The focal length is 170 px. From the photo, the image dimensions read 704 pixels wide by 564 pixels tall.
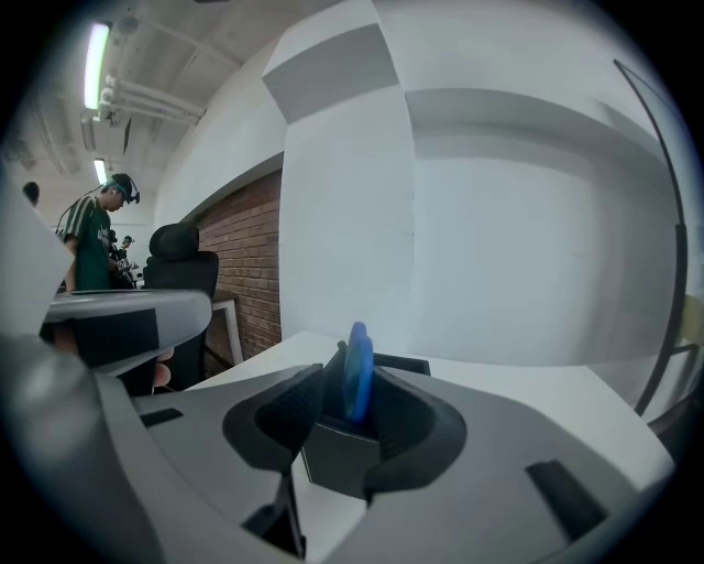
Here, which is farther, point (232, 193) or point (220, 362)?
point (220, 362)

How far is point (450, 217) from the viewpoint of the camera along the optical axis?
0.443 metres

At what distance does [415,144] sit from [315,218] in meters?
0.432

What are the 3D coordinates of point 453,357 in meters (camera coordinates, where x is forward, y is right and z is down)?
(0.479, 0.349, 0.250)

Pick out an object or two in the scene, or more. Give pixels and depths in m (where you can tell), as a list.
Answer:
- blue handle (358,369): 0.094 m
- container (342,455)
- person (94,248)

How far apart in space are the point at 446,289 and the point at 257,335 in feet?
3.327

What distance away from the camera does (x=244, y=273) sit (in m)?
0.913

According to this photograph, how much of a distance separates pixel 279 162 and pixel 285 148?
18.5 cm

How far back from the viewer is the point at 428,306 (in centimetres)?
50.0

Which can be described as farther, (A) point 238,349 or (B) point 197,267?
(A) point 238,349

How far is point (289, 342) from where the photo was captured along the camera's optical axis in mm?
425

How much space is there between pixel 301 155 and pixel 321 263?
0.350 meters

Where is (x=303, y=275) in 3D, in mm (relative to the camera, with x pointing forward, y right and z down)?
(468, -135, -20)

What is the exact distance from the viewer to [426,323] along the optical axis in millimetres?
508

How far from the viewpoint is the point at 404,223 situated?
1.091 ft

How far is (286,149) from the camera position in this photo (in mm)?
457

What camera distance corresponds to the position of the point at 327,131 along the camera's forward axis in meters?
0.385

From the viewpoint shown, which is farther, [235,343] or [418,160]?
[235,343]
